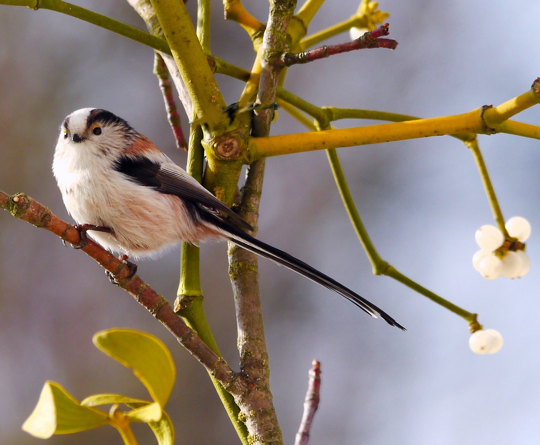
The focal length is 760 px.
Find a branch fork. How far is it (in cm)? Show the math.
Location: (342, 48)
Endpoints: (276, 62), (394, 40)
Apparent size = √((394 - 276)² + (62 - 40)²) = 120 px
Actual size ≈ 4.4 cm
Distance = focal length × actual size / apparent size = 760 × 4.4 / 120 = 27.9 cm
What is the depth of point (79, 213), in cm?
34.2
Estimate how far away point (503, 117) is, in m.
0.258
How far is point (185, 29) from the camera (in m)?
0.264
